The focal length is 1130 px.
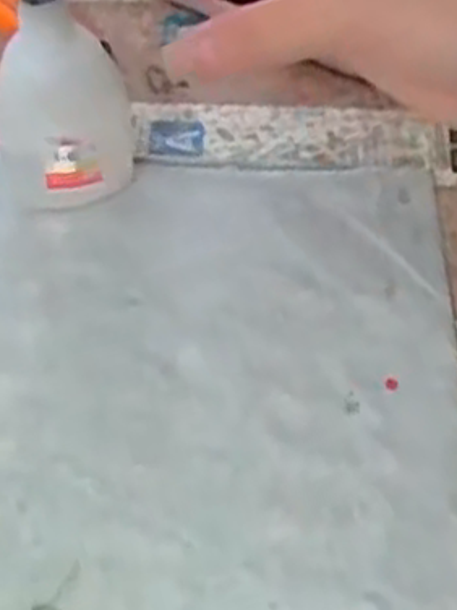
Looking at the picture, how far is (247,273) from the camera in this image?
380mm

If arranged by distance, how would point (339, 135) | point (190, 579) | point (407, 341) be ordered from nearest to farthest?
point (190, 579) → point (407, 341) → point (339, 135)

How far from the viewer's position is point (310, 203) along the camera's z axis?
15.74 inches

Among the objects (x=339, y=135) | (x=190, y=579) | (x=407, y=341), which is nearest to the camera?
(x=190, y=579)

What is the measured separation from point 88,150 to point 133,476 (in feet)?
0.383

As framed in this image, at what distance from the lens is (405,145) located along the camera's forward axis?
419mm

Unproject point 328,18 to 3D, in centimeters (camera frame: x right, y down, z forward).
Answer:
(2.8, -8.0, 32.6)

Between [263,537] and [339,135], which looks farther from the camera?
[339,135]

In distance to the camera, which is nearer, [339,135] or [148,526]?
[148,526]

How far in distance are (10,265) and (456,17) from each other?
0.548 ft

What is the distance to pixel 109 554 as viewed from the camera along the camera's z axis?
31.8cm

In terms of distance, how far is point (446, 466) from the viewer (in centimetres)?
33.6

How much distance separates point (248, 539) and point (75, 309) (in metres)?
0.102

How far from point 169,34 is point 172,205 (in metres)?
0.093

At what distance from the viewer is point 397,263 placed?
15.07 inches

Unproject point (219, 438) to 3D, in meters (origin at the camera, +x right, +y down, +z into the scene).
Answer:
(-0.003, 0.041, 0.342)

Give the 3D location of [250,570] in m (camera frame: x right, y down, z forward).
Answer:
(0.006, 0.074, 0.315)

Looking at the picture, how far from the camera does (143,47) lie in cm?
45.6

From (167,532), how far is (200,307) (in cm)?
8.2

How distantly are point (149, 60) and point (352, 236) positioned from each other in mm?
120

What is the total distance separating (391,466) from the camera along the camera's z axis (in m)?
0.333

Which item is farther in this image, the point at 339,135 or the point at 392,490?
the point at 339,135

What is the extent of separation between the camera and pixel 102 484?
1.090 ft
